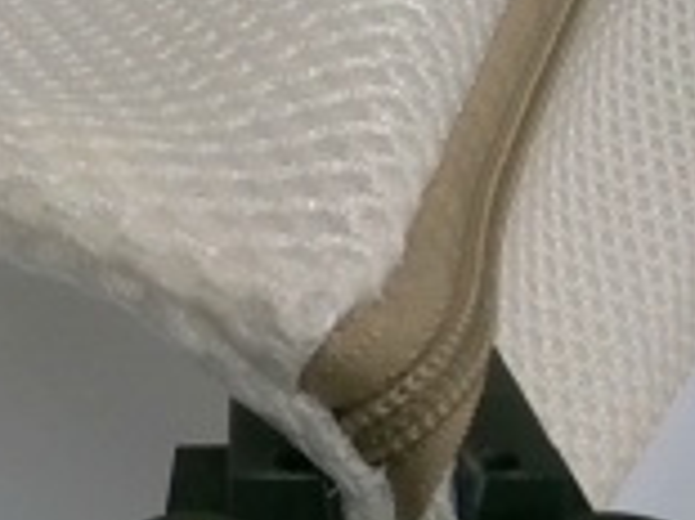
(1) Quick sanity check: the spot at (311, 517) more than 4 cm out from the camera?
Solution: Yes
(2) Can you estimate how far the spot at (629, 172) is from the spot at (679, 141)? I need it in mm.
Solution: 16 mm
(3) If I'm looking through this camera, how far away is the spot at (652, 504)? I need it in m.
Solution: 0.150 m
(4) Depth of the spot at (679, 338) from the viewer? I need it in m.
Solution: 0.166 m
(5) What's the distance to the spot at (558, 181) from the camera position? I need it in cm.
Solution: 15.2 cm
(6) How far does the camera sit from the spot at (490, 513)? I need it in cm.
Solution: 7.4 cm
